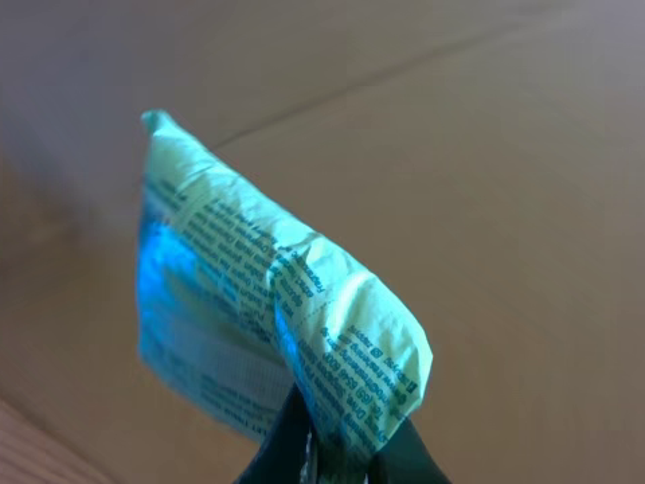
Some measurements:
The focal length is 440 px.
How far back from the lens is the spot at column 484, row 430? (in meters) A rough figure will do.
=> 0.39 m
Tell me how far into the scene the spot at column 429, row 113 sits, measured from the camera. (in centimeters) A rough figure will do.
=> 24 cm
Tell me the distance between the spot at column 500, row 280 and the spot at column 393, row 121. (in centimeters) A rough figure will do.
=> 14 cm
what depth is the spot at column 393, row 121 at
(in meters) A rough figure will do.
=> 0.24 m
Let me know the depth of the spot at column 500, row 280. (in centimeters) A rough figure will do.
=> 30 cm
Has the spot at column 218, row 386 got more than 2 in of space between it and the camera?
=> yes
